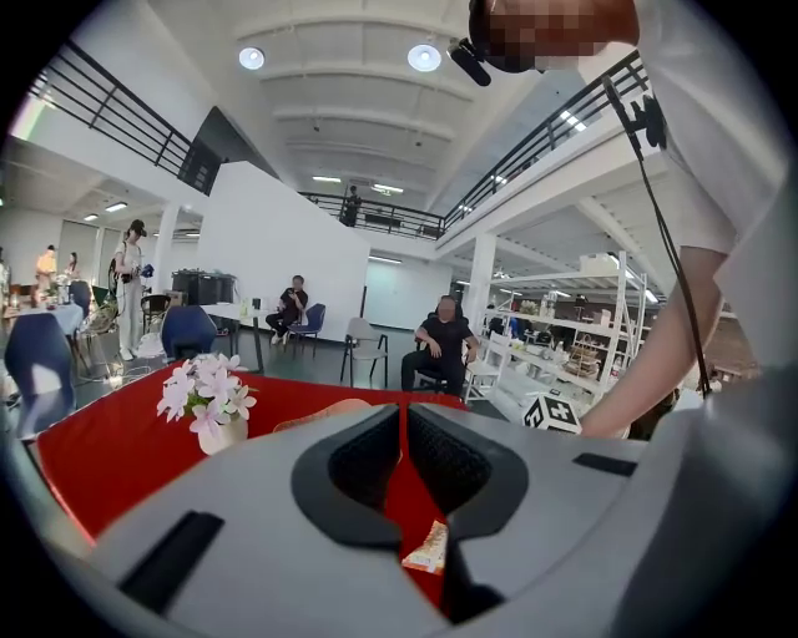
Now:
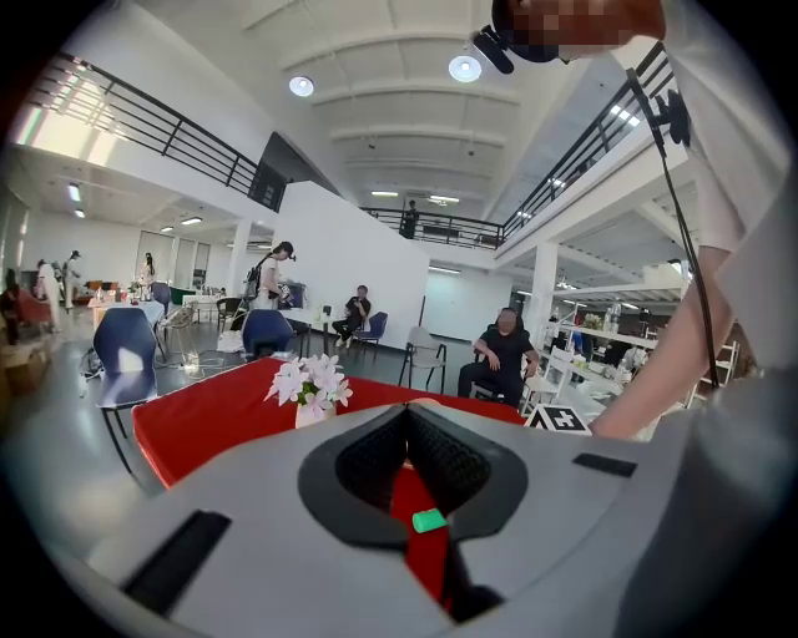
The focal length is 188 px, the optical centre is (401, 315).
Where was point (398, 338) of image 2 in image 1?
[337, 330]
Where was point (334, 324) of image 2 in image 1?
[268, 319]
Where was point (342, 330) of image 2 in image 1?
[277, 325]
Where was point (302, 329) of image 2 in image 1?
[232, 326]
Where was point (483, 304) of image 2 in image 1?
[423, 293]
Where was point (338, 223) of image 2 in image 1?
[273, 208]
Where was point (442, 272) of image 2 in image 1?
[382, 261]
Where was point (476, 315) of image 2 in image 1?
[417, 304]
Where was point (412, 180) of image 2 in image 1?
[356, 166]
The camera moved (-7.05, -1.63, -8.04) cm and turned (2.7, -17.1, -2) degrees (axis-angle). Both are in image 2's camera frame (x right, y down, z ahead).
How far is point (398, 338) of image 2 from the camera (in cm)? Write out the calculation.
Same point in image 1: (337, 330)
Lens distortion: small
Without the rotation = (337, 330) rotated by (-2.7, 17.1, 2) degrees = (395, 337)
Parallax in x = 395 - 398 = -3 px, too small to triangulate
Depth ≈ 380.4 cm
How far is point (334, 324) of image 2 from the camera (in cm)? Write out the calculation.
Same point in image 1: (268, 319)
Lens distortion: too large to triangulate
Depth ≈ 322.3 cm
